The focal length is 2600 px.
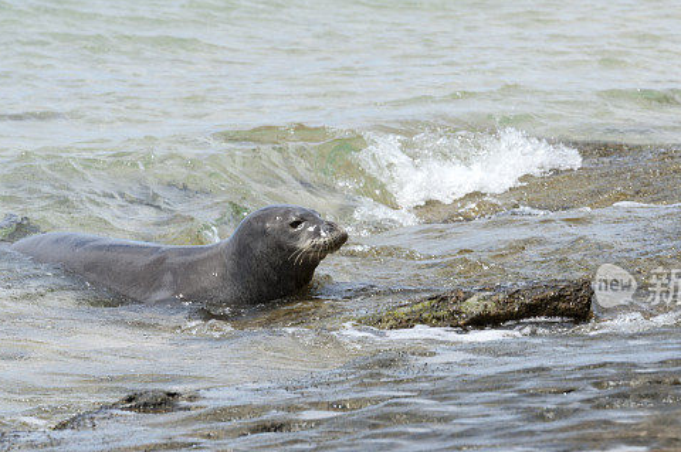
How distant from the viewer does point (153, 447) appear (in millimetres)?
7702

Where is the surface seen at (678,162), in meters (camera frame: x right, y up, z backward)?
(2.88, 0.54, -22.14)

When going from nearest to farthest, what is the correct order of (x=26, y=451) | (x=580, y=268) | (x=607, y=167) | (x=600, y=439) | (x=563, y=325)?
(x=600, y=439) → (x=26, y=451) → (x=563, y=325) → (x=580, y=268) → (x=607, y=167)

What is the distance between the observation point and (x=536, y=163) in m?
25.1

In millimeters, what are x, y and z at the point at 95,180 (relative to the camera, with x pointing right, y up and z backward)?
(-2252, 418, -23954)

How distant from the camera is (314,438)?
24.3ft

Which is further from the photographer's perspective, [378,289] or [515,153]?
[515,153]

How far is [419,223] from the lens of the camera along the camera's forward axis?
21.7 meters

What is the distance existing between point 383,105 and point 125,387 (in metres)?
19.1

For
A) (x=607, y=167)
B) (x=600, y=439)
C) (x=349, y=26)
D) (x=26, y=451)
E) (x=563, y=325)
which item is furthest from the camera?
(x=349, y=26)

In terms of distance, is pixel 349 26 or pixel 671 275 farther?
pixel 349 26

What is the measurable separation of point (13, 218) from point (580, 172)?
17.4 feet

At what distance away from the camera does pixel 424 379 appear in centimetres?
903

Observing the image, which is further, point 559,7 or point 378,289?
point 559,7

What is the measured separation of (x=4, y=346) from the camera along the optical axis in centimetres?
1305

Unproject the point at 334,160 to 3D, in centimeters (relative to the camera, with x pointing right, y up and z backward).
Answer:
(-6, 64, -2543)

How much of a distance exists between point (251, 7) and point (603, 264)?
29462mm

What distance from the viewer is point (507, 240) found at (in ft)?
56.5

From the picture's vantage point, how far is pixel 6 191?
913 inches

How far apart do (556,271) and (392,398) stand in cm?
674

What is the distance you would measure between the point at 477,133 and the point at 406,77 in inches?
261

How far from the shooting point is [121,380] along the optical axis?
36.5 ft

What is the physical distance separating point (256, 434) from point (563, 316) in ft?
14.7
